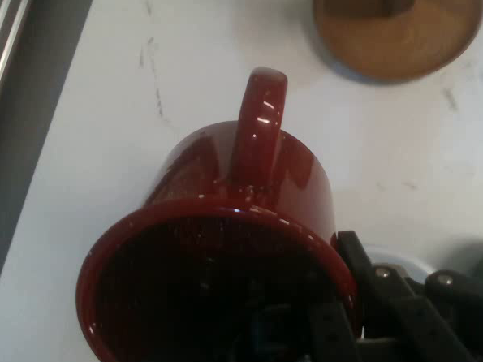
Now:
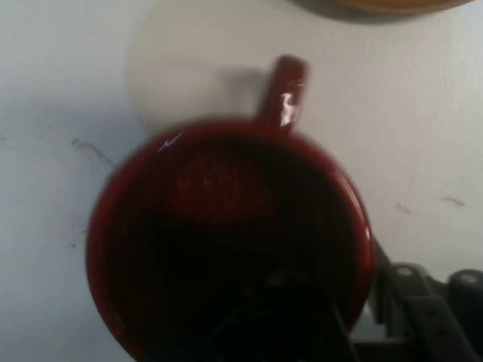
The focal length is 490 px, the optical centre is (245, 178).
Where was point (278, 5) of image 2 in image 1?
[329, 68]
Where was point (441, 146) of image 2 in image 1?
[413, 154]
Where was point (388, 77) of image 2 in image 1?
[385, 112]
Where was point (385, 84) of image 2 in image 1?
[383, 116]
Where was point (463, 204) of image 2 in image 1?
[424, 190]
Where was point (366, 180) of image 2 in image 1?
[367, 168]
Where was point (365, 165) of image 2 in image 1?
[368, 159]
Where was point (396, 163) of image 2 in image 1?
[386, 161]
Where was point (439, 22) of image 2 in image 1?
[416, 86]
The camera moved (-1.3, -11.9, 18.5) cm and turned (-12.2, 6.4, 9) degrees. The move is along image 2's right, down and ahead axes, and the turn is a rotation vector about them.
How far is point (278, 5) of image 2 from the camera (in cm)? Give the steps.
Same point in image 1: (329, 68)
Lens distortion: small
Corrected for the turn = (329, 68) rotated by (12.2, -6.4, -9) degrees = (250, -55)
Disparity in y = -55 − 5 = -60 px
Pixels from centre = -55 − 178 = -233 px
Depth = (focal length × move down − pixels from centre × move ahead) ÷ disparity = (490 × (-11.9) − (-233) × 18.5) ÷ (-60) = (-5831 − (-4310.5)) ÷ (-60) = -1520.5 ÷ (-60) = 25.3 cm
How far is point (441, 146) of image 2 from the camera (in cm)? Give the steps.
Same point in image 1: (413, 154)
Lens distortion: small
Corrected for the turn = (413, 154) rotated by (12.2, -6.4, -9) degrees = (345, 27)
Disparity in y = 27 − 146 = -119 px
Pixels from centre = 27 − 178 = -151 px
Depth = (focal length × move down − pixels from centre × move ahead) ÷ disparity = (490 × (-11.9) − (-151) × 18.5) ÷ (-119) = (-5831 − (-2793.5)) ÷ (-119) = -3037.5 ÷ (-119) = 25.5 cm
